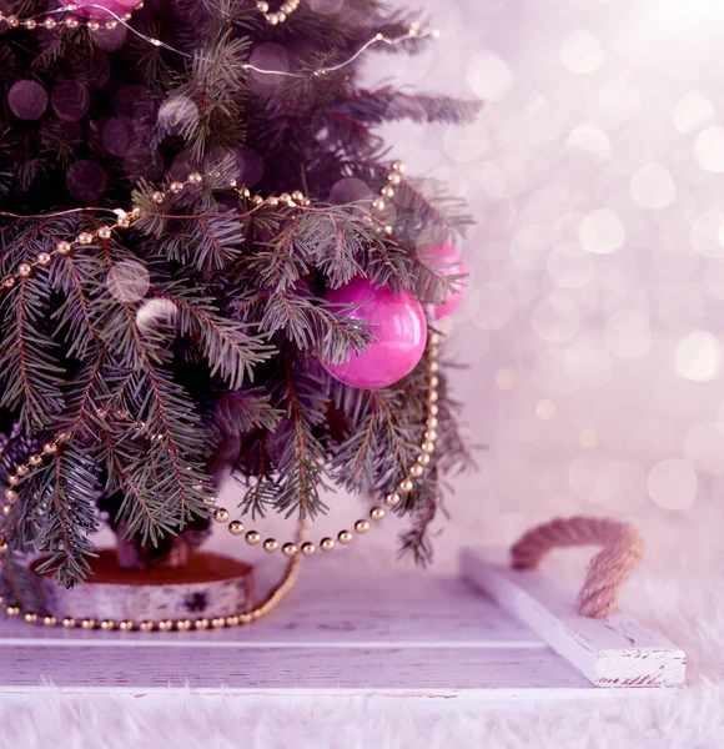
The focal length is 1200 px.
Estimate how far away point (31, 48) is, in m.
0.715
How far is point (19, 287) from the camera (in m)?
0.666
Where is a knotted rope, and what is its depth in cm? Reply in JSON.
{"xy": [598, 567], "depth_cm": 78.5}
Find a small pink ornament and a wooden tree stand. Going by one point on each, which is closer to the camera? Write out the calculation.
Small pink ornament: at (387, 332), depth ≈ 68.5 cm
Wooden tree stand: at (155, 589), depth ≈ 77.7 cm
Compare the depths: 68.5 < 77.7
Closer: small pink ornament
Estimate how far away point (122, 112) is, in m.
0.721
